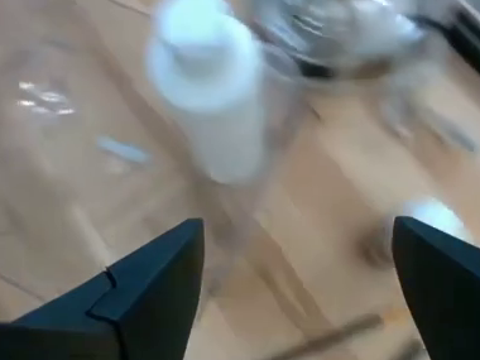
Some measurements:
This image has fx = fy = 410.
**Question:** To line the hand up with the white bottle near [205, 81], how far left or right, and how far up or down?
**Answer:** Left by 3.7 centimeters and up by 3.0 centimeters.

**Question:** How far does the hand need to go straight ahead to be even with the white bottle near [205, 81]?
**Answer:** Around 7.5 centimeters.

